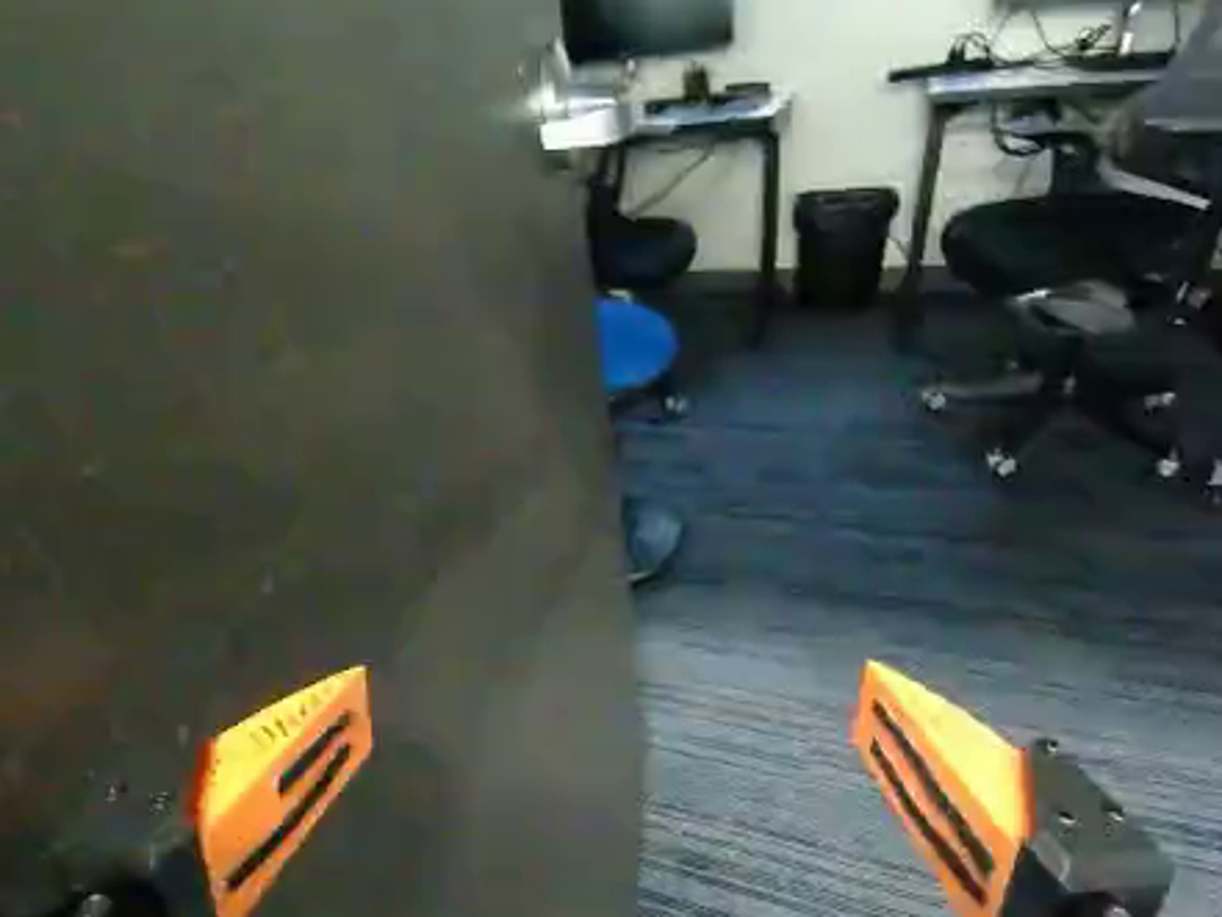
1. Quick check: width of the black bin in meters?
0.31 meters wide.
